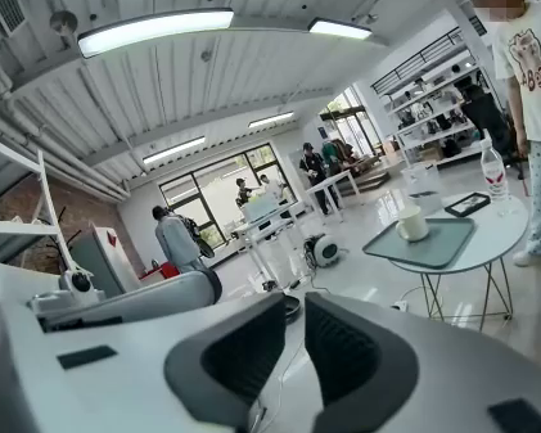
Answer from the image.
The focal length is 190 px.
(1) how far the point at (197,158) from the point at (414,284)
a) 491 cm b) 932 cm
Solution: a
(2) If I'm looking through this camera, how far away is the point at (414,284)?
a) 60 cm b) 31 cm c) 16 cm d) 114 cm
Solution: d
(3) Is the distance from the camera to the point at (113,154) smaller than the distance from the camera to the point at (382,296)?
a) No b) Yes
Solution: a
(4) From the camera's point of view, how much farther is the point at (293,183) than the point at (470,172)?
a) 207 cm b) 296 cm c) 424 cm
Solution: b
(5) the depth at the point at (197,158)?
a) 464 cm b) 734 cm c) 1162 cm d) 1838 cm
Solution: a
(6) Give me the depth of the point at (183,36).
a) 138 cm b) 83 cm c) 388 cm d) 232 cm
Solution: a
